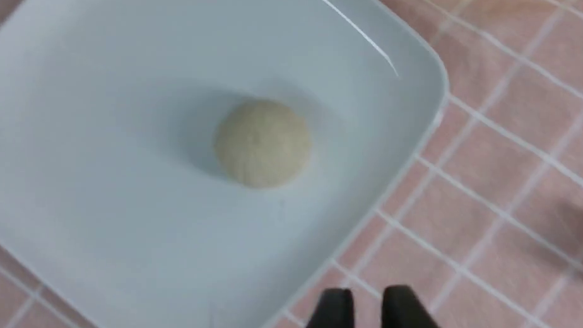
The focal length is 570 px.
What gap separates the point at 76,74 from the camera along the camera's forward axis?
370mm

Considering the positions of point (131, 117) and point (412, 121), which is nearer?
point (412, 121)

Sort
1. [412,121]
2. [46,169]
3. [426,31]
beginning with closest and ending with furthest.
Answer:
[412,121]
[426,31]
[46,169]

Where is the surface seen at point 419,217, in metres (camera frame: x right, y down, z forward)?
(0.075, 0.031, 0.327)

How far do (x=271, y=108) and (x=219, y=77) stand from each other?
0.057 metres

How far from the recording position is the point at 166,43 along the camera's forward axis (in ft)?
1.192

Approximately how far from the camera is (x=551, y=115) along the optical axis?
320 millimetres

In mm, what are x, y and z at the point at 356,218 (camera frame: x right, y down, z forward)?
(36, 31, 317)

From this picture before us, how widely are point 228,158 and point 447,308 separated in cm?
14.9

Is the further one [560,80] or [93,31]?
[93,31]

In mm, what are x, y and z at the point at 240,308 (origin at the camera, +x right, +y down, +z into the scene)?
(-30, 84, 333)

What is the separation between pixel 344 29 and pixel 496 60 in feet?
0.299

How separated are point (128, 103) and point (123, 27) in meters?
0.048

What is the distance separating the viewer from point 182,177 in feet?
1.152

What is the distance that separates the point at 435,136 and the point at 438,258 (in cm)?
7.1

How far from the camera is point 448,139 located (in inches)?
12.98

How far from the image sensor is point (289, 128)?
12.20 inches

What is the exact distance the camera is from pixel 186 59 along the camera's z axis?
360 mm

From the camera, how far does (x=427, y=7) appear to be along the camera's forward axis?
342mm

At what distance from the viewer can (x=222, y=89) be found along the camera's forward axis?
35.3 cm

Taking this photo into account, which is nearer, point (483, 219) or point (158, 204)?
point (483, 219)

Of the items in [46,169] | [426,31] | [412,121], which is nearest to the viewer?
[412,121]

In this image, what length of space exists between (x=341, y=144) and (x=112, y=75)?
14.9cm
